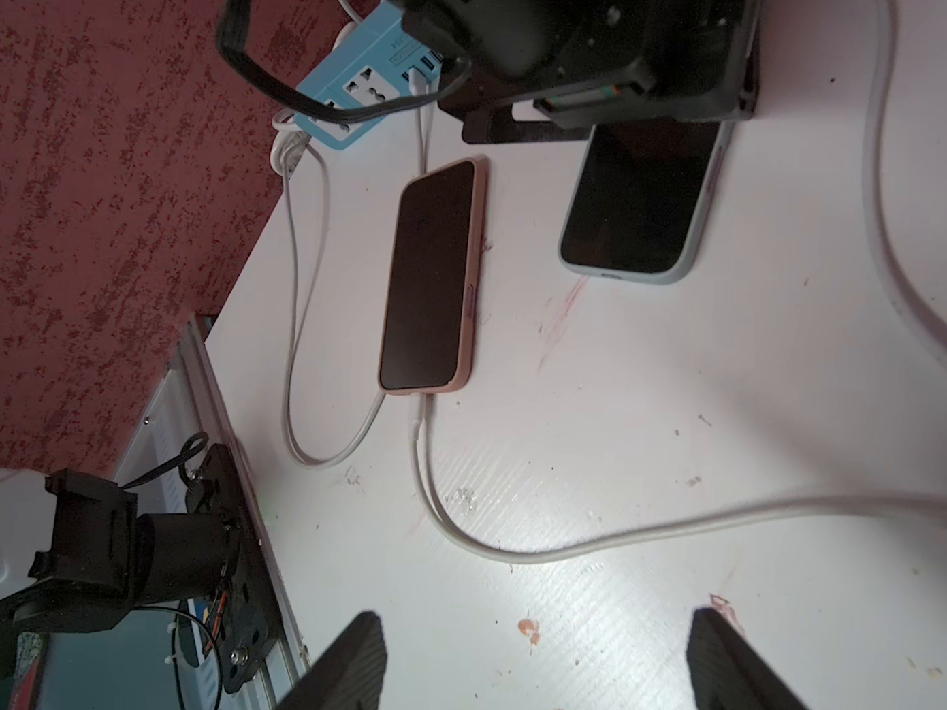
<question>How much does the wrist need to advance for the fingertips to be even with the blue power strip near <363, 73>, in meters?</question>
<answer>~0.364 meters</answer>
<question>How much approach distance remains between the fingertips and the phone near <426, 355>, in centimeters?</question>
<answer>~20.4 centimeters</answer>
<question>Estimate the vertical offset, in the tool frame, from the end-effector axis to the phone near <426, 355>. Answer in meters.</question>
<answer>down by 0.031 meters</answer>
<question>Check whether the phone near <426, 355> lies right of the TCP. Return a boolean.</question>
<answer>false</answer>
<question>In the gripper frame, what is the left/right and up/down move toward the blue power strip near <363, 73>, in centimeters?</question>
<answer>left by 13.6 centimeters, up by 12.6 centimeters</answer>
